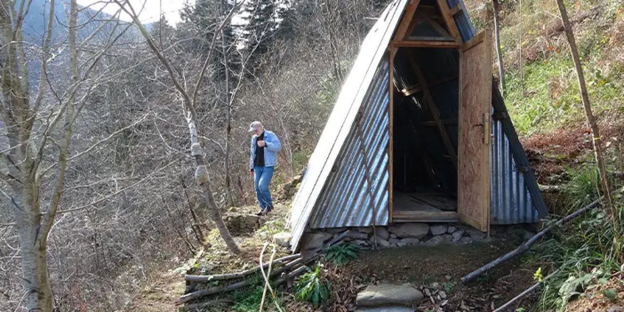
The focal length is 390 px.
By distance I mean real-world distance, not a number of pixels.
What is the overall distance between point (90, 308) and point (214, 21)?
8.00 m

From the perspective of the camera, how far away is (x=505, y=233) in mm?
4977

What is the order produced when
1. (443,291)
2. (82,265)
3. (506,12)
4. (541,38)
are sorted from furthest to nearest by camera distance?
(506,12)
(541,38)
(82,265)
(443,291)

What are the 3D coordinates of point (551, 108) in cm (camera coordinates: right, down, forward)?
(514, -102, 841)

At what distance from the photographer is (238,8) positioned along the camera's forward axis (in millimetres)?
5770

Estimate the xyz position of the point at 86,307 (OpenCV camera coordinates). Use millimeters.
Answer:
(-4228, 2842, 7336)

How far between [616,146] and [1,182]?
873cm

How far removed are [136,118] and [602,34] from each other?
985 centimetres

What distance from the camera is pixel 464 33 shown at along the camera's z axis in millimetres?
4797

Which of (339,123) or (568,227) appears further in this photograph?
(339,123)

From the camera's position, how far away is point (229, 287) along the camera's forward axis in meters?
4.81

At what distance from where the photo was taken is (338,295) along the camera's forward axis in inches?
172

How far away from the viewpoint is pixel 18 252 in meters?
6.90

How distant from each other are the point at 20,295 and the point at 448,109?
28.2ft

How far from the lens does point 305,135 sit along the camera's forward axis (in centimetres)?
1588

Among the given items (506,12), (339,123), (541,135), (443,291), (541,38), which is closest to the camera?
(443,291)

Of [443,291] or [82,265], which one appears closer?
[443,291]

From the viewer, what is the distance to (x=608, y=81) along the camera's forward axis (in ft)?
22.5

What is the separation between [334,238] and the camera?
192 inches

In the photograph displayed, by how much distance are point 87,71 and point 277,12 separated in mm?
14747

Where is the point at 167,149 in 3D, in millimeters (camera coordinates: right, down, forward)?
(-4163, -190, 11289)

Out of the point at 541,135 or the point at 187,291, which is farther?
the point at 541,135

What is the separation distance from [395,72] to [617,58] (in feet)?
13.1
